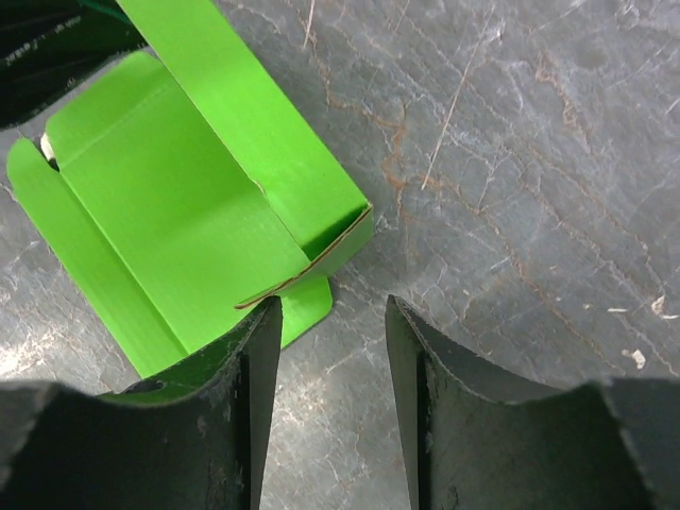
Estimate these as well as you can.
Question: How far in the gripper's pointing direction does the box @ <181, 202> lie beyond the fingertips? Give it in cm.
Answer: 6.9 centimetres more.

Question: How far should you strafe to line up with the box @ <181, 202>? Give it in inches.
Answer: Best guess: 2.9 inches left.

